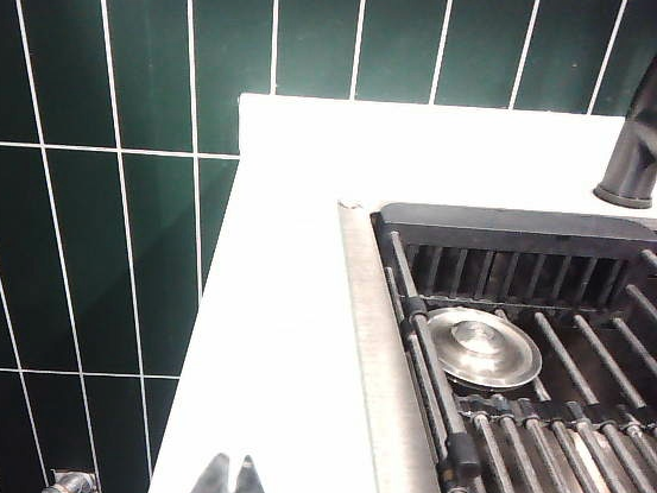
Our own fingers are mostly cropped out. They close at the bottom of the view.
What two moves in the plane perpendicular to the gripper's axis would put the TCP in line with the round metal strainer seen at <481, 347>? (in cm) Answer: 14.0 centimetres right, 15.3 centimetres down
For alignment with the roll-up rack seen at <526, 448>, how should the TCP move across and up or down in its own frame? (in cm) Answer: 15.0 centimetres right, 17.6 centimetres down
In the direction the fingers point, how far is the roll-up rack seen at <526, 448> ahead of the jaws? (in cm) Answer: 16.4 centimetres
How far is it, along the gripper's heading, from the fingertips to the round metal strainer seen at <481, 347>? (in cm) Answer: 23.0 centimetres
